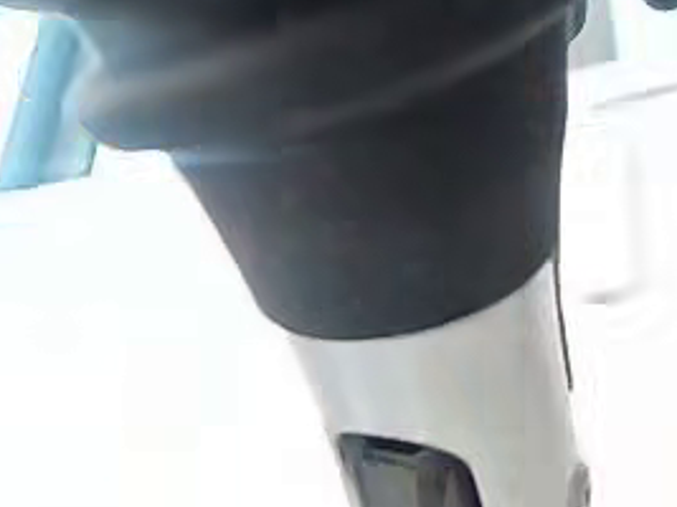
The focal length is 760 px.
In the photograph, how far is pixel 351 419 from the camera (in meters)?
0.067

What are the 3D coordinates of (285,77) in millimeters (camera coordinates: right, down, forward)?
(-3, -11, 50)

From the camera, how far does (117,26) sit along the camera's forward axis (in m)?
0.052

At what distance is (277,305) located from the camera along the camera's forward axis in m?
0.062

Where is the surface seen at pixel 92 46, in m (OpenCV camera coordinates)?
(-0.016, -0.014, 0.054)

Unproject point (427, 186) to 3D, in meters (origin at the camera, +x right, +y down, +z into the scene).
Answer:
(0.007, -0.005, 0.055)

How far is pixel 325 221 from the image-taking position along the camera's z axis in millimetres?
56

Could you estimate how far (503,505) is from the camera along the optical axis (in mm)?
70

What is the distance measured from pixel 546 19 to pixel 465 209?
0.049 ft

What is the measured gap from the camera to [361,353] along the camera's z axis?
63 mm

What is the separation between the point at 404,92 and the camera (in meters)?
0.051

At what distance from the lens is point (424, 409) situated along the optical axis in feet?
0.216

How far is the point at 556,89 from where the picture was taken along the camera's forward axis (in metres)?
0.059
